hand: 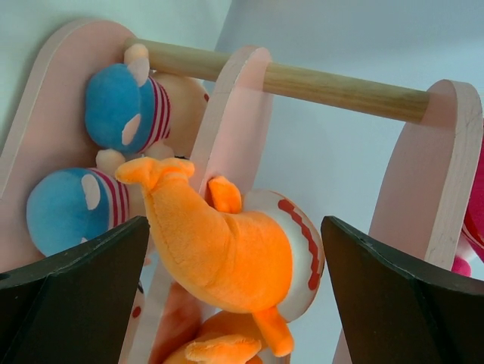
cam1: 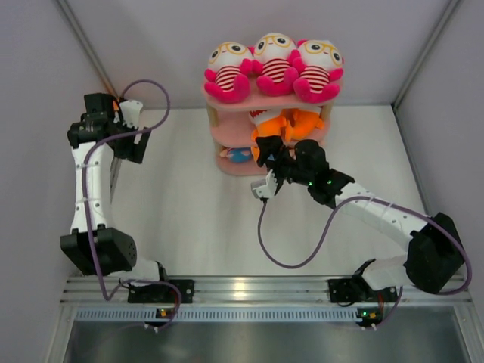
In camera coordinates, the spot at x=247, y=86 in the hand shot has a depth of 25.0 cm.
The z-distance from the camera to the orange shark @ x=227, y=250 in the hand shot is 17.8 cm.
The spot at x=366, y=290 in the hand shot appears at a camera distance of 9.9 cm.
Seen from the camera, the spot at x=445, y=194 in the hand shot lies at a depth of 18.0 cm.
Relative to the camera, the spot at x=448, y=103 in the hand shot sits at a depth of 21.2 cm.
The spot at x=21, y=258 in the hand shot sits 27.7 cm from the camera.
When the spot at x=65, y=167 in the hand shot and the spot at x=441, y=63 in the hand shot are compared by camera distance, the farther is the spot at x=441, y=63 in the hand shot.
